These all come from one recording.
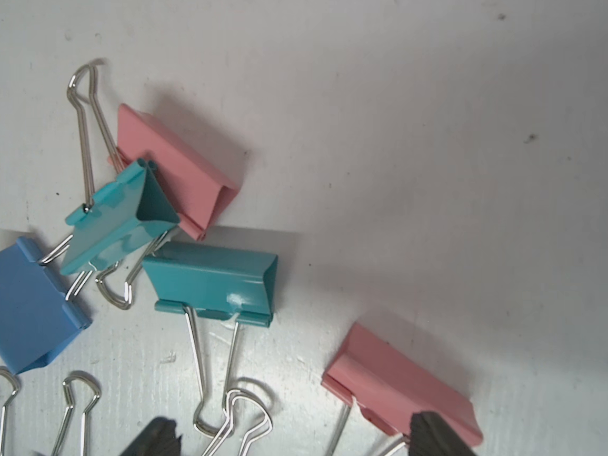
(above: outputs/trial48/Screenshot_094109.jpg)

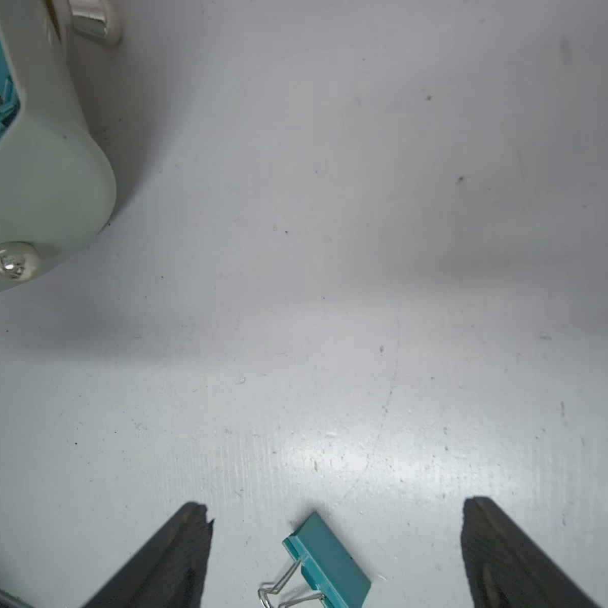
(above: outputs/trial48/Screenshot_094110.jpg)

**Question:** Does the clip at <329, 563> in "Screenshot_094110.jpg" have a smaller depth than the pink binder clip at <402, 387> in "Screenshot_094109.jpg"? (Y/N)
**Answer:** N

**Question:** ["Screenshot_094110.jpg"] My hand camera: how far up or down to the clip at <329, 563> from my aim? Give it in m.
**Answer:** down: 0.11 metres

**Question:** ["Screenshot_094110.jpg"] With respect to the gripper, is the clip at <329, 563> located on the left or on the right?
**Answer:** right

